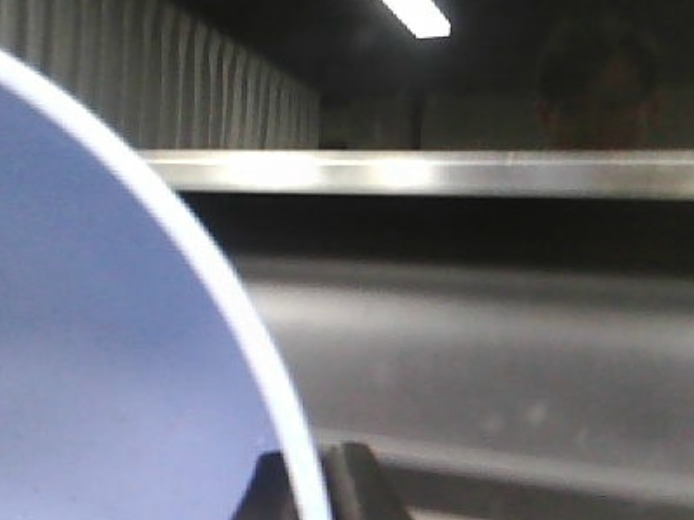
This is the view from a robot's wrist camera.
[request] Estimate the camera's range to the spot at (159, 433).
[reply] 14.2 centimetres
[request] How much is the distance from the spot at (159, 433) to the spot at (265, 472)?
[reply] 4.4 centimetres
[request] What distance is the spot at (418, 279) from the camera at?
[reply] 37.9 centimetres
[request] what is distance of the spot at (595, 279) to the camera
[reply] 35.2 centimetres
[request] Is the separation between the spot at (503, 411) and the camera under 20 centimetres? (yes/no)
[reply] no
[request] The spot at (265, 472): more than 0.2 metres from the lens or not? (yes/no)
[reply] no
